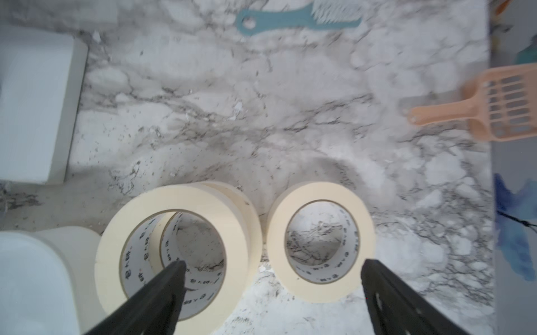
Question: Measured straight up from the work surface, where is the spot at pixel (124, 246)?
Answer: approx. 6.9 centimetres

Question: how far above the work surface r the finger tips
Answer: approx. 12.5 centimetres

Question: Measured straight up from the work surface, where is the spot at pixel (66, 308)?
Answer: approx. 6.3 centimetres

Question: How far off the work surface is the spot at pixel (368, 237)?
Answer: approx. 3.5 centimetres

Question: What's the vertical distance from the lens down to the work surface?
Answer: approx. 22.3 centimetres

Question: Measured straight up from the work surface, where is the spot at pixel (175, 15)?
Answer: approx. 0.0 centimetres

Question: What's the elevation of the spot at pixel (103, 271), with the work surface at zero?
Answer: approx. 7.1 centimetres

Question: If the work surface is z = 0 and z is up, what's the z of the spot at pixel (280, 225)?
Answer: approx. 3.5 centimetres

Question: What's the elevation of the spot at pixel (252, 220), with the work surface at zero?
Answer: approx. 3.5 centimetres

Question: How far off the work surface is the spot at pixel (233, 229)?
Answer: approx. 7.3 centimetres

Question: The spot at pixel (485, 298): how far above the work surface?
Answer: approx. 0.0 centimetres

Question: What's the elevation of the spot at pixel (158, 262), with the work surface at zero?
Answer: approx. 3.4 centimetres

